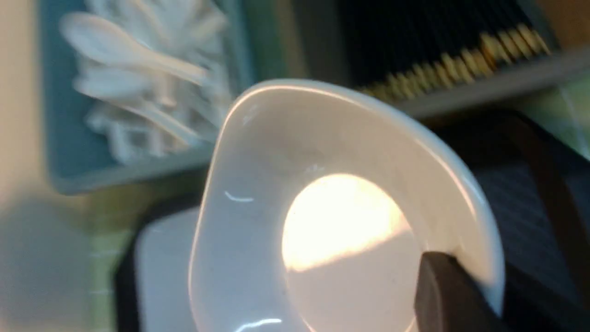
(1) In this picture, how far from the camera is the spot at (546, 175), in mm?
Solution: Estimated at 314 mm.
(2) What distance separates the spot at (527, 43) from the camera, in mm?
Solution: Roughly 328 mm.
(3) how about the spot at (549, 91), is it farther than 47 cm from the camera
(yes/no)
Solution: no
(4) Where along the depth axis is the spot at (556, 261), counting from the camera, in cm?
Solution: Looks like 30.2 cm.
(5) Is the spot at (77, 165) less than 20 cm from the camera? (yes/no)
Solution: no
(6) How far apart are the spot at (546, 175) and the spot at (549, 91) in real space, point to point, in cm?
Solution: About 8.0 cm.
